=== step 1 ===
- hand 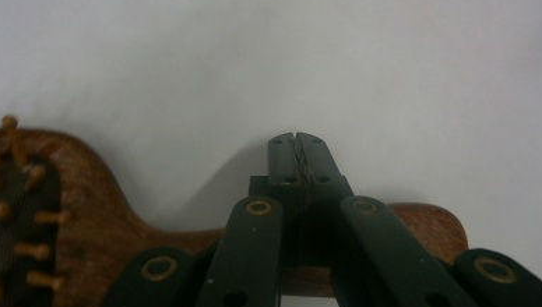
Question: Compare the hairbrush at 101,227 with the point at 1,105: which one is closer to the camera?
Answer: The hairbrush at 101,227.

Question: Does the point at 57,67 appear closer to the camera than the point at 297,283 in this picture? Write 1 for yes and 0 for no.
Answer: 0

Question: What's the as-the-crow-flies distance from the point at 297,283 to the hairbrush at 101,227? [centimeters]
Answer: 5.3 cm.

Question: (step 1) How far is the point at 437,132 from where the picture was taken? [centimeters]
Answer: 12.2 cm.

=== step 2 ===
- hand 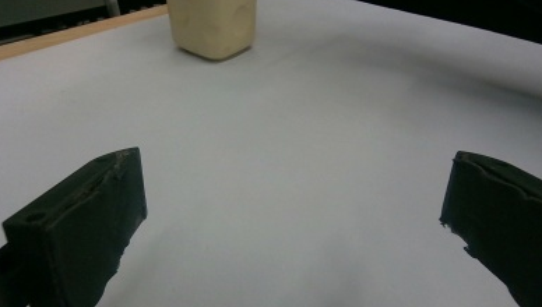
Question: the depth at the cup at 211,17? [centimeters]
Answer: 31.4 cm.

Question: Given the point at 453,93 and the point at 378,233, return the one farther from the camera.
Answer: The point at 453,93.

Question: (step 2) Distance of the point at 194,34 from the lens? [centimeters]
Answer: 33.5 cm.

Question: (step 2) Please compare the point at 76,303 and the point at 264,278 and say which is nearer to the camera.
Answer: The point at 76,303.

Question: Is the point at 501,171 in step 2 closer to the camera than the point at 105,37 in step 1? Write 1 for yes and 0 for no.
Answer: 1

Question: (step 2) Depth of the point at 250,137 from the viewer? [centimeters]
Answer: 25.2 cm.

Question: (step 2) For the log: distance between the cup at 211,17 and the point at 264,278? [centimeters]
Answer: 26.5 cm.

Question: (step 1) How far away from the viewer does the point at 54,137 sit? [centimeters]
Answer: 7.9 cm.

